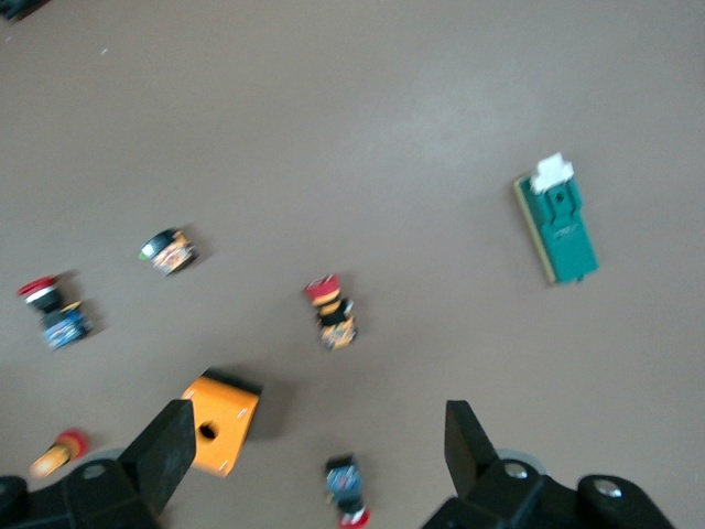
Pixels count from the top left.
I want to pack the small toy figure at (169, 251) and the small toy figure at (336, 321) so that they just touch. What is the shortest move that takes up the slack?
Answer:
12.9 cm
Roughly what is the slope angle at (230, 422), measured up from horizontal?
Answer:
1 degree
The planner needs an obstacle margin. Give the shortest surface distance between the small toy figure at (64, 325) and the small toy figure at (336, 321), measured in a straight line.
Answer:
25.9 cm
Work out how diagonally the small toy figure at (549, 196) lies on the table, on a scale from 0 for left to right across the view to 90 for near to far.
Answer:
66 degrees
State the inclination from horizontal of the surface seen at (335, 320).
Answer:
2 degrees
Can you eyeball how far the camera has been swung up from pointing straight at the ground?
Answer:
7 degrees
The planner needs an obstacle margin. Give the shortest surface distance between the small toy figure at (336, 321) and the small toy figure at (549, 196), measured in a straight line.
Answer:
20.6 cm
